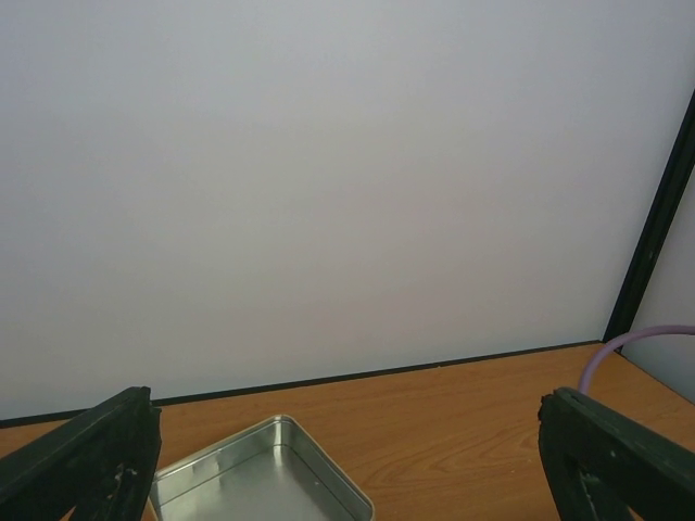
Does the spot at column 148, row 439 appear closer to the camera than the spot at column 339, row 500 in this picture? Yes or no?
yes
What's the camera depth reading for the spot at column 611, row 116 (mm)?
698mm
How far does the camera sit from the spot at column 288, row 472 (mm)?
527mm
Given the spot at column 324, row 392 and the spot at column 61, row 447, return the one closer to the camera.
the spot at column 61, row 447
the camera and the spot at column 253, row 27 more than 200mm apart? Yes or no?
yes
